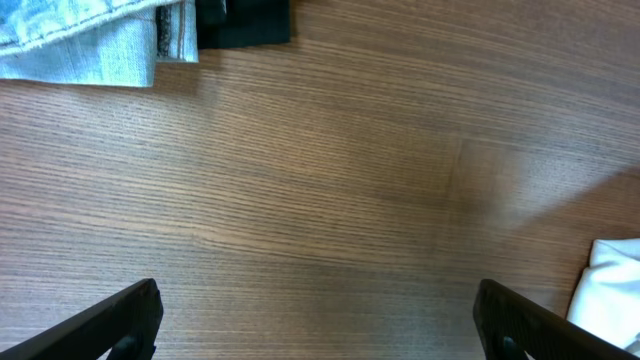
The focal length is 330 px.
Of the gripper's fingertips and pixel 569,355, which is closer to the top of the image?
The gripper's fingertips.
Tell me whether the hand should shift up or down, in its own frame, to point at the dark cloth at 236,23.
Up.
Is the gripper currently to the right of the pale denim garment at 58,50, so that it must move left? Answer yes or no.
Yes.
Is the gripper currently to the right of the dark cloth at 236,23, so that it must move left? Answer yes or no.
Yes.
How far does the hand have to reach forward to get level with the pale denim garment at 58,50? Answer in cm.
~7.6 centimeters.
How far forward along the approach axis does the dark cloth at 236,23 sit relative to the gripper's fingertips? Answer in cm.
~12.4 centimeters.
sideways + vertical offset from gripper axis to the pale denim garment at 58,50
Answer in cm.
11.1 centimeters to the left and 6.2 centimeters up.
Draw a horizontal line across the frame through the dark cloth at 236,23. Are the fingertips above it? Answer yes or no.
No.
